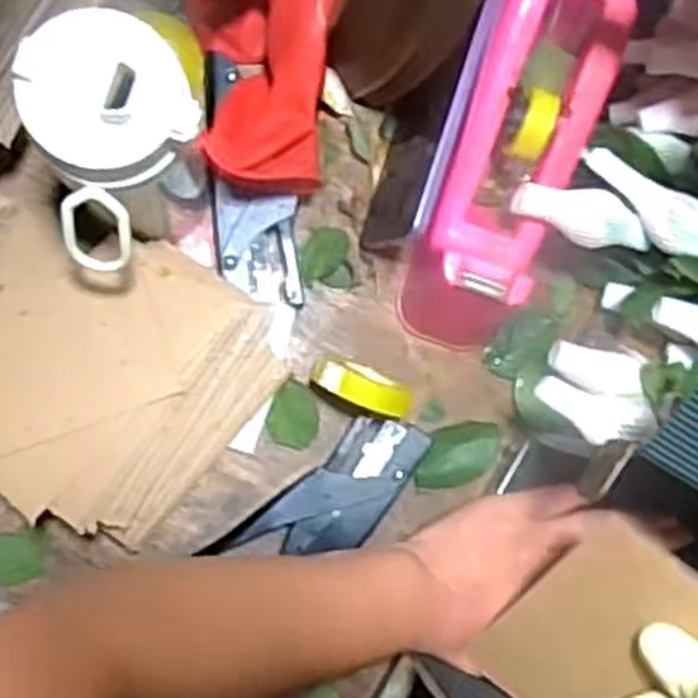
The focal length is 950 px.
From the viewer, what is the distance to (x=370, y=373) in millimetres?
543

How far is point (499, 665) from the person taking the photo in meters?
0.53

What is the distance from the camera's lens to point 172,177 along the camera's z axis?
53.2cm

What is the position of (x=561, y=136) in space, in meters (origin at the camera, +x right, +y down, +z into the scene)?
(0.115, -0.114, 0.516)

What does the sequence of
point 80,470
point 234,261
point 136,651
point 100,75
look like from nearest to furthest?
point 136,651
point 100,75
point 80,470
point 234,261

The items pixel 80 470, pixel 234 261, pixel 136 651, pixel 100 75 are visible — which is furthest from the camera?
pixel 234 261

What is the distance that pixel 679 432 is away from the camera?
0.40 m

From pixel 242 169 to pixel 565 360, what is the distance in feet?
0.69

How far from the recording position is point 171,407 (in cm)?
51.2

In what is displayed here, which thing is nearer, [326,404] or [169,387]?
[169,387]

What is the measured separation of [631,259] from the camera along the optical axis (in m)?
0.55

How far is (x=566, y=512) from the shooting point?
1.799 ft

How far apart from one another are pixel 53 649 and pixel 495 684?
28.8 centimetres

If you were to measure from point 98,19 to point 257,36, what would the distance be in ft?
0.63

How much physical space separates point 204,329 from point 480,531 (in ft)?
0.62

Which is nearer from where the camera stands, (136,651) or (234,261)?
(136,651)

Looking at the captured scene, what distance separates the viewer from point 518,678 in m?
0.52

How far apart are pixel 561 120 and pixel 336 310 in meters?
0.17

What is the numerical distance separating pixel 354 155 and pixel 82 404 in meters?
0.22

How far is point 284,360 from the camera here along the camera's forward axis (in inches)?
22.72

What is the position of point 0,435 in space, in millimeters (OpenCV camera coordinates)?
(-185, 46, 505)

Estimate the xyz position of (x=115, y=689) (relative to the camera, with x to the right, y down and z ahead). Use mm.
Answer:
(-85, 124, 341)

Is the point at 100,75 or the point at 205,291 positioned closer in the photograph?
the point at 100,75
